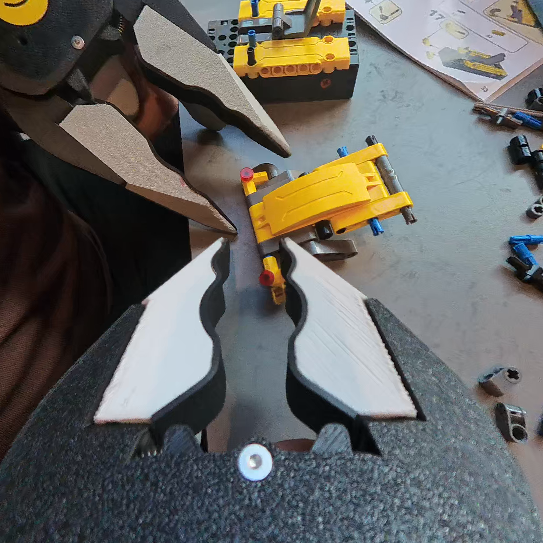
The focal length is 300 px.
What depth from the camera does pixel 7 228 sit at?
0.644ft

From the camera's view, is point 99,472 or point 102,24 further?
point 102,24

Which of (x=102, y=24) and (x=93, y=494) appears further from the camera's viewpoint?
(x=102, y=24)

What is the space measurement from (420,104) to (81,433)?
256 millimetres

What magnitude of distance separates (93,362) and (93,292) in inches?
9.03

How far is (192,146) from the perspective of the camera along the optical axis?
20.8 cm

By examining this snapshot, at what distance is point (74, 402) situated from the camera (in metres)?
0.063

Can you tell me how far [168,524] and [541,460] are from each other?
166mm

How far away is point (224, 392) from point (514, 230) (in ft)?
0.606

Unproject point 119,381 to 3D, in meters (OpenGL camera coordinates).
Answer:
(-0.036, -0.026, -0.068)

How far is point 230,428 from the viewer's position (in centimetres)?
14.3

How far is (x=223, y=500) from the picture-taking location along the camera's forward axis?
4.6 centimetres

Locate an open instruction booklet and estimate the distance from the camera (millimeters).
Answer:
(440, 14), 237 millimeters

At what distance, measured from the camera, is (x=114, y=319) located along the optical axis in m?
0.286

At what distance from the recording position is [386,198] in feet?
0.496

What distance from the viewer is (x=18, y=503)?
0.156 feet

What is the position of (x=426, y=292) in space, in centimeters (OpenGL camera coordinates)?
(8.2, -1.1, -16.3)
